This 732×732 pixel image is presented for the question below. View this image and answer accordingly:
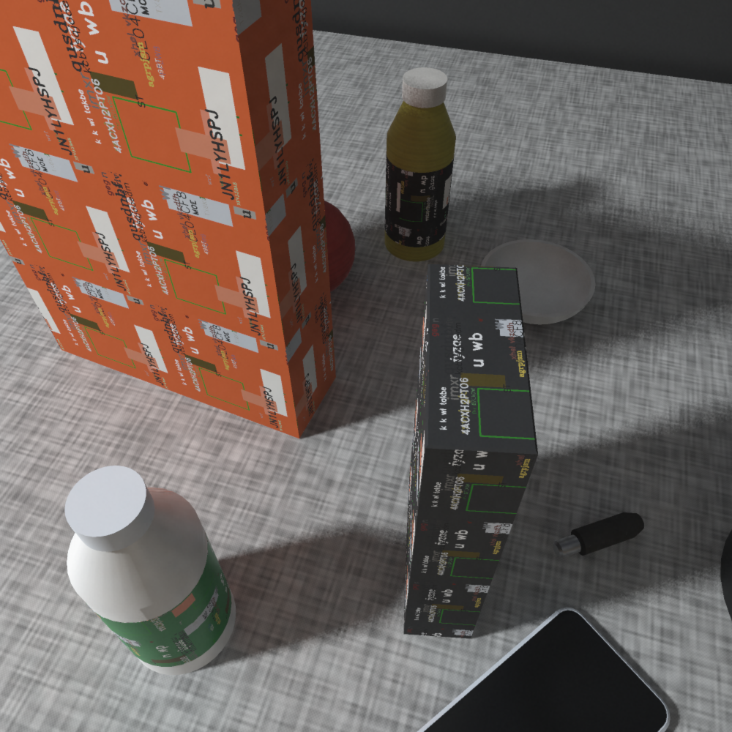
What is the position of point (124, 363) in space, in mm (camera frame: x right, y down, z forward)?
(-165, -2, 447)

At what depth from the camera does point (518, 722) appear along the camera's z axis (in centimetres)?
31.1

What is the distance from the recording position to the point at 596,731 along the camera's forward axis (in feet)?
1.012

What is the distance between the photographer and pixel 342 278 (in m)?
0.482

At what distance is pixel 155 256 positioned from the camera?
1.122 ft

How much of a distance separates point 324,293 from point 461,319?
15.8cm

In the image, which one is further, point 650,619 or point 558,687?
point 650,619

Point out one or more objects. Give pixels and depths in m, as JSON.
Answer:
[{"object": "bottle", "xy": [148, 570], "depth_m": 0.260}, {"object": "plug", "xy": [599, 534], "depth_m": 0.365}]

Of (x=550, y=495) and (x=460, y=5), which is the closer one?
(x=550, y=495)

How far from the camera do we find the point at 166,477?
406 mm

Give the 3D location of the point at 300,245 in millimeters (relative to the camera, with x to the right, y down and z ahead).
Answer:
(-33, -61, 331)

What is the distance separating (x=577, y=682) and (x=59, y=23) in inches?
14.62

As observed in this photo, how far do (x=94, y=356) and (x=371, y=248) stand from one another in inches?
9.07

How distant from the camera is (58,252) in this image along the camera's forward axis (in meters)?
0.378

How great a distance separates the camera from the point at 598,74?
28.67 inches

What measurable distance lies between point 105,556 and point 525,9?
0.731 meters

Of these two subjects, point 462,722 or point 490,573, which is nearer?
point 490,573

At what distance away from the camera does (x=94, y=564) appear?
256mm
